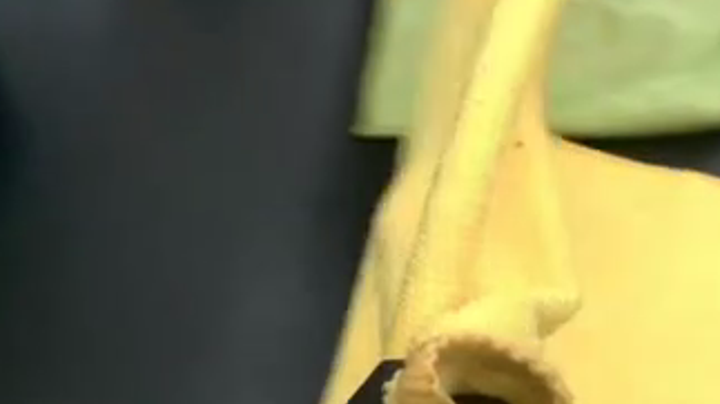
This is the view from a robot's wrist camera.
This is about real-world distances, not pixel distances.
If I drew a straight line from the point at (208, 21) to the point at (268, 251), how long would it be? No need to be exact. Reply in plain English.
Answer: The vector from the point at (208, 21) to the point at (268, 251) has a length of 17 centimetres.
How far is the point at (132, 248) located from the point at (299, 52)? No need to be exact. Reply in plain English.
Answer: The actual distance between the point at (132, 248) and the point at (299, 52) is close to 16 centimetres.
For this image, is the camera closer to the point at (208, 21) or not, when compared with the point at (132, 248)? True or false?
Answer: false
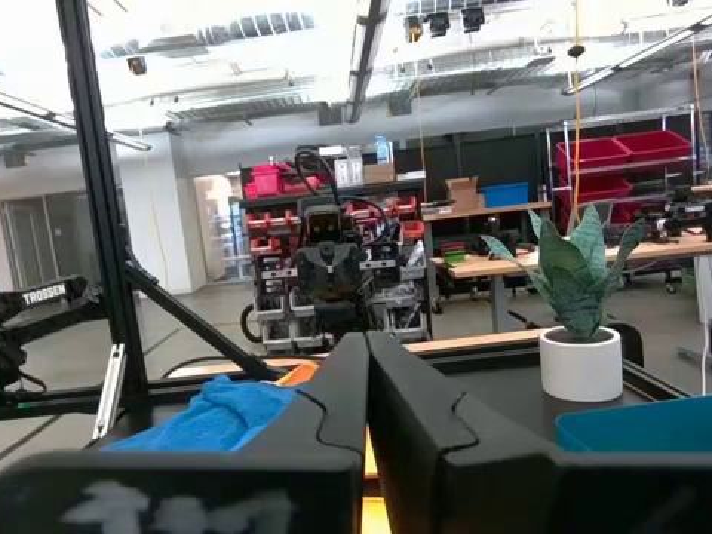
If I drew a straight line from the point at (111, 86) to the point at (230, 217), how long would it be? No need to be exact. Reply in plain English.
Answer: The vector from the point at (111, 86) to the point at (230, 217) has a length of 157 centimetres.
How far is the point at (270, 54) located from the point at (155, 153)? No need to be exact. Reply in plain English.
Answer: The actual distance between the point at (270, 54) and the point at (155, 153) is close to 160 centimetres.
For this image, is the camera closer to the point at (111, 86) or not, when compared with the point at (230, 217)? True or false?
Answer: true
